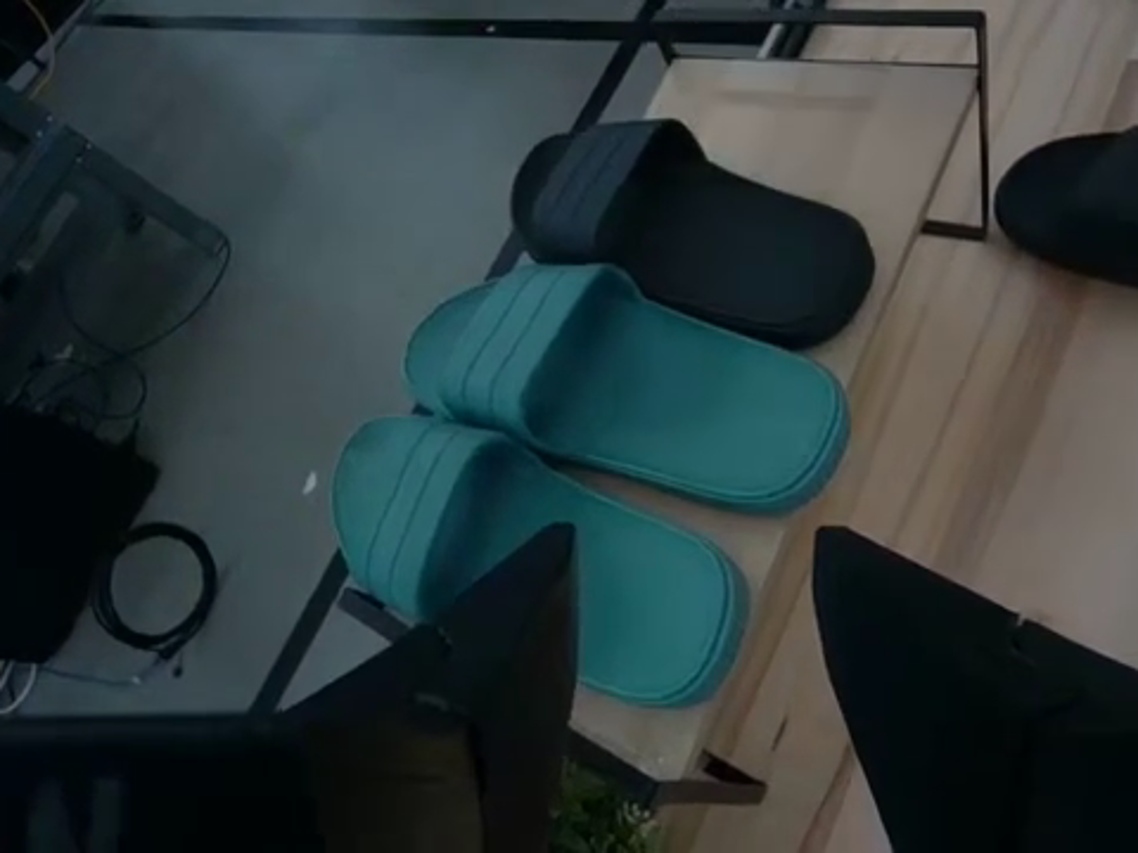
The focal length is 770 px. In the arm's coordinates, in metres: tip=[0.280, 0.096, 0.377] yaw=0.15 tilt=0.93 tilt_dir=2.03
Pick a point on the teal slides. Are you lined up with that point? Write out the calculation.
Teal slides: pixel (624, 377)
Spot straight below the gripper: (917, 788)
Gap right in the image ≈ -0.098 m
Gap up in the image ≈ 0.186 m
Image right, in the arm's axes = (cos(yaw), sin(yaw)) = (cos(0.15), sin(0.15)) = (0.989, 0.149)
Image up, in the arm's axes = (-sin(yaw), cos(yaw)) = (-0.149, 0.989)
Move = gap right * image right + gap up * image up = -0.098 * (0.989, 0.149) + 0.186 * (-0.149, 0.989) = (-0.125, 0.169) m
Target = tip + move = (0.280, 0.096) + (-0.125, 0.169) = (0.155, 0.265) m
Distance to move = sqrt((-0.125)^2 + 0.169^2) = 0.210 m
Lined up (within 0.02 m)? 0.210 >= 0.02, so no
